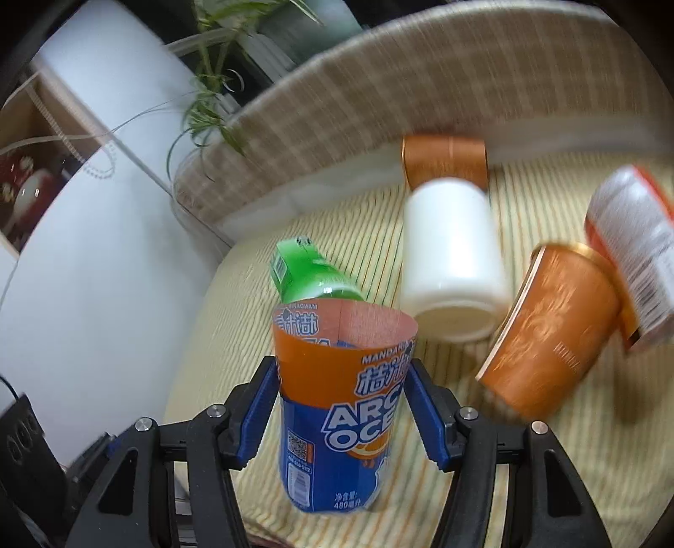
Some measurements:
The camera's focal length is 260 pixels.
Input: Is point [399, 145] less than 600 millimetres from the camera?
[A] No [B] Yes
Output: B
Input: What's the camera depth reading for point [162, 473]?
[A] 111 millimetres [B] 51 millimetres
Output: B
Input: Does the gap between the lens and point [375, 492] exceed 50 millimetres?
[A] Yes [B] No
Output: A
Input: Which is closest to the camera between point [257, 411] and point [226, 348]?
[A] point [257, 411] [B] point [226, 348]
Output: A
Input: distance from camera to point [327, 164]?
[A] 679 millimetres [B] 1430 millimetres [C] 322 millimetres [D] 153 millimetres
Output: C
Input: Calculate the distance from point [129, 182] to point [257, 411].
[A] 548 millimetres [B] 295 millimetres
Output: A
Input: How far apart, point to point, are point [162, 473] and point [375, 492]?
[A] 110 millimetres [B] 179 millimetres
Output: A
